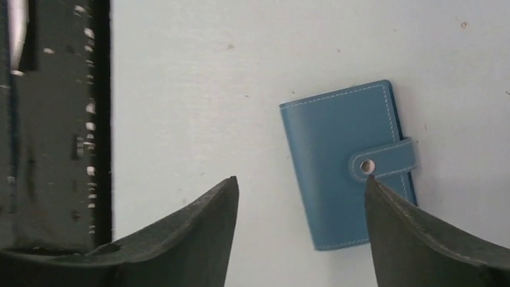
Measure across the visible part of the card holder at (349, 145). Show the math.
True size ≈ 8.0 cm
Opposite edges: (297, 179), (414, 151)
Apparent size = √((414 − 297)² + (179 − 151)²) = 120 px
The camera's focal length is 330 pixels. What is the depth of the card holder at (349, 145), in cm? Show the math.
Distance = focal length × true size / apparent size = 330 × 8.0 / 120 = 22.0 cm
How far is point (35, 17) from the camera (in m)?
0.235
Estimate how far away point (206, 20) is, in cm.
23.2
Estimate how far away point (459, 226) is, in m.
0.239
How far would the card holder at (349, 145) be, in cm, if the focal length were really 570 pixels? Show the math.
Distance = focal length × true size / apparent size = 570 × 8.0 / 120 = 38.0 cm
